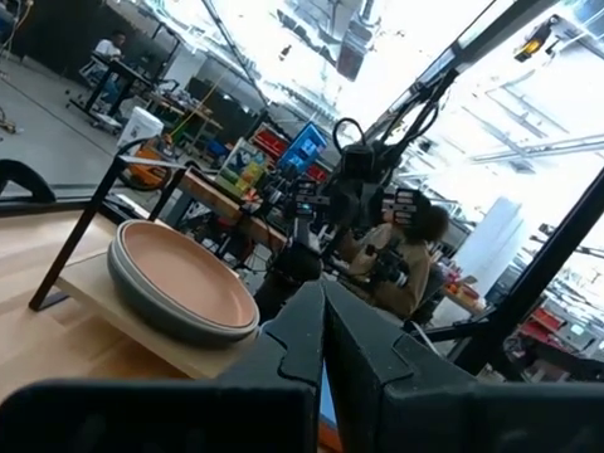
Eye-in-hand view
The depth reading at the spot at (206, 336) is 17 inches.
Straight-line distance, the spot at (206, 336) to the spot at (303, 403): 17 inches.
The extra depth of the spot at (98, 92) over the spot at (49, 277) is 192 inches.
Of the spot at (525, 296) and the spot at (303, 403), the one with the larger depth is the spot at (525, 296).
